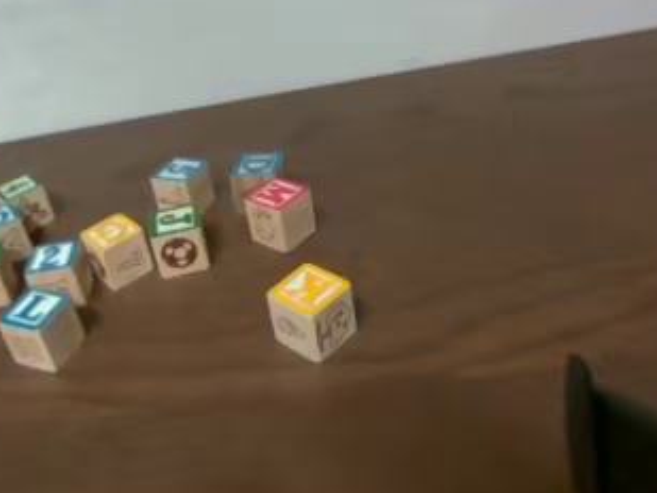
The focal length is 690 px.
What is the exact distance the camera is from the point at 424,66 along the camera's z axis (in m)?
0.60

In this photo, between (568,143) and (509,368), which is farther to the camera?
(568,143)

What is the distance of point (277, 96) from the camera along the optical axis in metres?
0.60

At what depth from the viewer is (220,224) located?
44.3 cm

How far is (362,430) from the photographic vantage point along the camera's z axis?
11.87 inches

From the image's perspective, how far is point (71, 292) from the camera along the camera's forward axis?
0.38 meters

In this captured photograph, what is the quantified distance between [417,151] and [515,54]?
0.575 feet

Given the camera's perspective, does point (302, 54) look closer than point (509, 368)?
No

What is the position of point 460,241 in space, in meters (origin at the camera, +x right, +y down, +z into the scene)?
(0.070, -0.003, 0.403)

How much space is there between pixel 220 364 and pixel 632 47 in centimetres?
43.5

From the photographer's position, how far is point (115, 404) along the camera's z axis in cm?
32.4

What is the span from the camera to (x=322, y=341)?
329 mm

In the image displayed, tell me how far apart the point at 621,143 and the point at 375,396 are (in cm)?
25.8

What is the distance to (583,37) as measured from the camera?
0.60m

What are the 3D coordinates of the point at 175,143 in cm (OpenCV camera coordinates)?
(-12.5, -8.4, 55.0)

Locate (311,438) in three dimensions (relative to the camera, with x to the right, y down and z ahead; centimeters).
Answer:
(-0.8, 8.2, 30.0)

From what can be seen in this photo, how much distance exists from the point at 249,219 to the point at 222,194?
0.230ft

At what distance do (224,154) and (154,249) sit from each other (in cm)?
15.4

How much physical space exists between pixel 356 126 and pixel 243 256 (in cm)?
17.1

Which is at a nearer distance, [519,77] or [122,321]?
[122,321]

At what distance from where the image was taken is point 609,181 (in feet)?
1.43

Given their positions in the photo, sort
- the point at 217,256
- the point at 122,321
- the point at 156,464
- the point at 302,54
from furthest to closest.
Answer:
the point at 302,54, the point at 217,256, the point at 122,321, the point at 156,464

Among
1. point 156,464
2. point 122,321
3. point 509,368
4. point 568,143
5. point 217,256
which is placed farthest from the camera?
point 568,143
